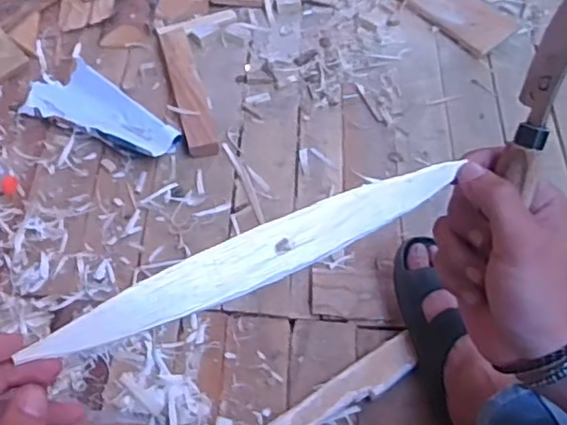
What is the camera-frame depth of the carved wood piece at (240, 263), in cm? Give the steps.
Opposite edges: (15, 365), (464, 161)
True size parallel to the image plane ~ 24.5 cm
Size in pixels = sqrt((464 - 15)**2 + (365 - 161)**2) = 493 px
Focal length ~ 640 px
Distance from the camera = focal length * true size / size in pixels = 640 * 24.5 / 493 = 31.8 cm
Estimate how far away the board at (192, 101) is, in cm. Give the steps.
Opposite edges: (169, 31), (207, 156)
True size parallel to the image plane ~ 21.6 cm
Size in pixels = sqrt((207 - 169)**2 + (156 - 31)**2) = 131 px
Distance from the camera = focal length * true size / size in pixels = 640 * 21.6 / 131 = 105.5 cm
